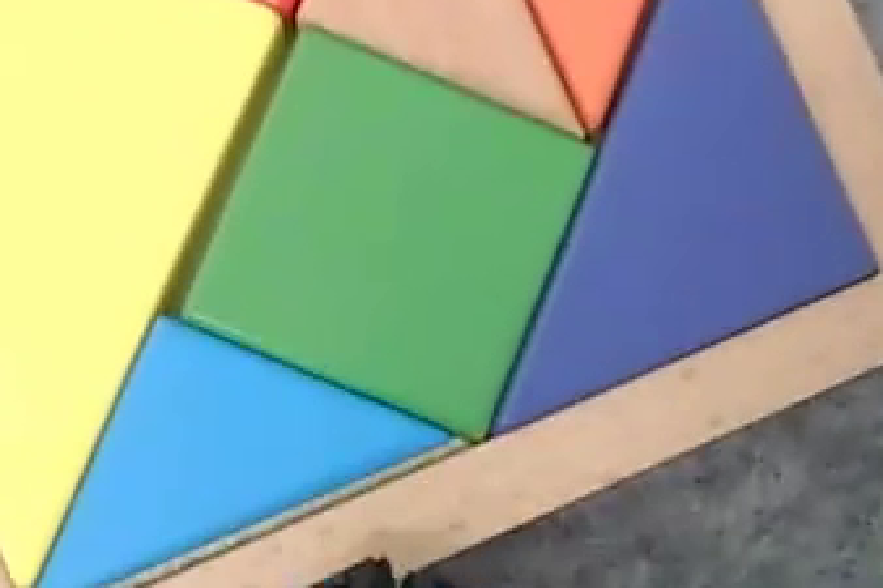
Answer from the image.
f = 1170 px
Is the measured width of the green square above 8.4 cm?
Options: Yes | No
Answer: No
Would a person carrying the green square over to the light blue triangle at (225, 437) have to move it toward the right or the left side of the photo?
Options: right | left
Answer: left
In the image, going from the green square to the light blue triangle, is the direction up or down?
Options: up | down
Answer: down
